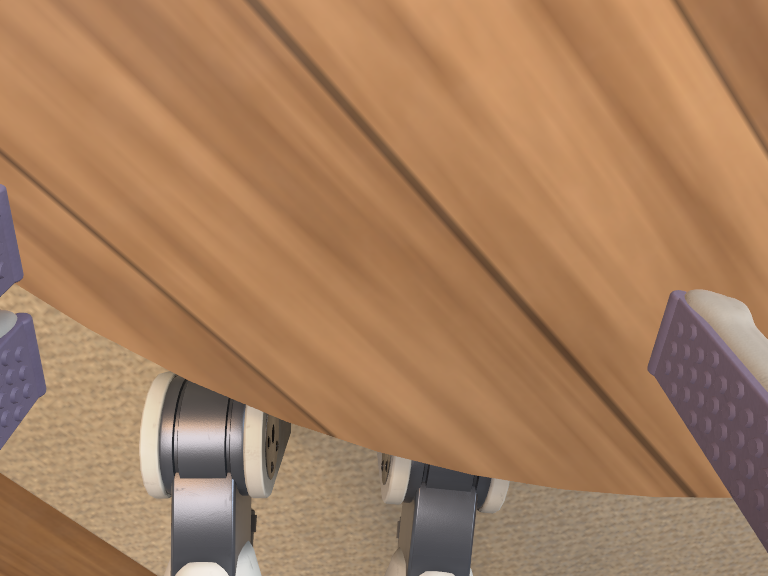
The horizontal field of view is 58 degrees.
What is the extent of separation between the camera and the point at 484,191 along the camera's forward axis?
34.2cm

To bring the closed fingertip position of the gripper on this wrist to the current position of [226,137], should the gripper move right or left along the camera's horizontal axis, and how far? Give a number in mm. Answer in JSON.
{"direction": "left", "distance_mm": 68}

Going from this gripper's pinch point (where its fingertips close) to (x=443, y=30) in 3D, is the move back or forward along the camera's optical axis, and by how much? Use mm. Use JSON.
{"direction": "forward", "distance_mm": 173}

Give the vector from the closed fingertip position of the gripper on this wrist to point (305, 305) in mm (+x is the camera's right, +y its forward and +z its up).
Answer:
(-36, 239, -5)

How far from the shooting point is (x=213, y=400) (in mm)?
494

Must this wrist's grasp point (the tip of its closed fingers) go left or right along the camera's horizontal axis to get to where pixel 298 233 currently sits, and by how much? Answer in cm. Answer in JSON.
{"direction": "left", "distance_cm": 3.7}

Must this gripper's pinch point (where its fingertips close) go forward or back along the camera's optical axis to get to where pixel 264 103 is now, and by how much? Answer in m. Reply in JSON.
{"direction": "forward", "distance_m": 0.187}

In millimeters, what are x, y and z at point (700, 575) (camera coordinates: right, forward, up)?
(520, 1131, -472)

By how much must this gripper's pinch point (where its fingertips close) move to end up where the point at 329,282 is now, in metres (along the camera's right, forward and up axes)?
(-0.022, 0.232, 0.007)

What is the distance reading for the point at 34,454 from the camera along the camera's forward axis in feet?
3.246

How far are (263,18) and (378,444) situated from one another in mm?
248

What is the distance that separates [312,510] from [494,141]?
2.769 ft

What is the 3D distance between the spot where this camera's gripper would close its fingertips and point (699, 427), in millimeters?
65

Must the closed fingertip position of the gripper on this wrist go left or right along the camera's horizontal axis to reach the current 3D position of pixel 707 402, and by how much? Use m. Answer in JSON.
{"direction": "right", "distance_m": 0.061}

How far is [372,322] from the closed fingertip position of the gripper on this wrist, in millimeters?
245

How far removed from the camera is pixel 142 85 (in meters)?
0.315

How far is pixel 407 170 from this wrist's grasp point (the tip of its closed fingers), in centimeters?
21.3

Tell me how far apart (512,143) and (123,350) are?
2.362ft

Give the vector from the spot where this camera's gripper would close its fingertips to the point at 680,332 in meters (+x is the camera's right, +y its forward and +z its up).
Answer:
(0.061, -0.007, -0.004)

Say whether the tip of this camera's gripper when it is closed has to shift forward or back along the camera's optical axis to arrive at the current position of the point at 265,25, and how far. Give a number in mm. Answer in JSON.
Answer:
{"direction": "forward", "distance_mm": 171}
